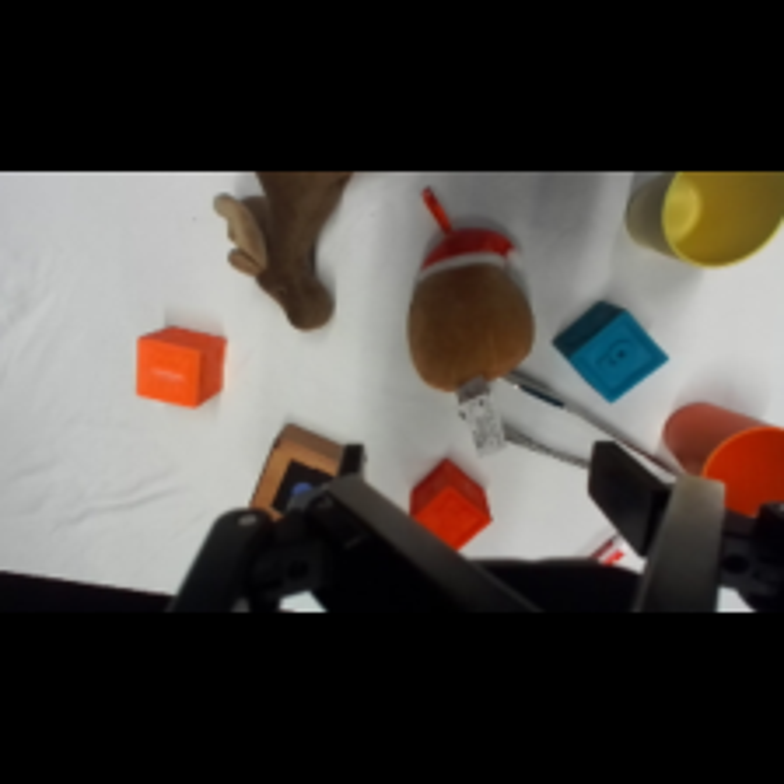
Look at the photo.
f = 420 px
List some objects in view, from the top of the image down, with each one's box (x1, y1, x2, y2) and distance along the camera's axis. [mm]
1. yellow cup: [626, 172, 784, 270]; 341 mm
2. brown plush toy: [214, 172, 350, 329]; 327 mm
3. brown moose plush: [217, 172, 536, 392]; 309 mm
4. brown plush toy: [410, 192, 536, 392]; 309 mm
5. blue cube block: [553, 301, 668, 402]; 336 mm
6. orange cube block: [136, 329, 228, 410]; 362 mm
7. orange cup: [665, 402, 784, 518]; 376 mm
8. brown cardboard box: [252, 427, 343, 522]; 396 mm
9. orange cube block: [410, 458, 494, 550]; 394 mm

